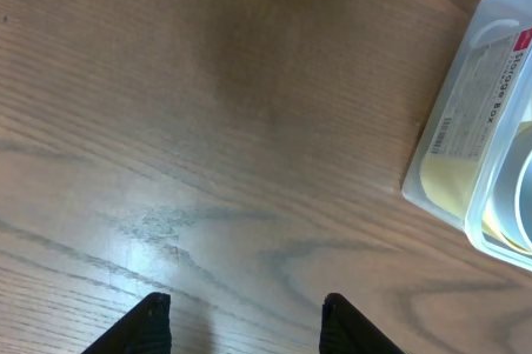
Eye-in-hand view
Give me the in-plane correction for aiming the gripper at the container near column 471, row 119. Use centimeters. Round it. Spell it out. Fourteen centimetres to the right; zero centimetres up
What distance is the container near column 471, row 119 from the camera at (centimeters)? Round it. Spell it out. Twenty-three centimetres
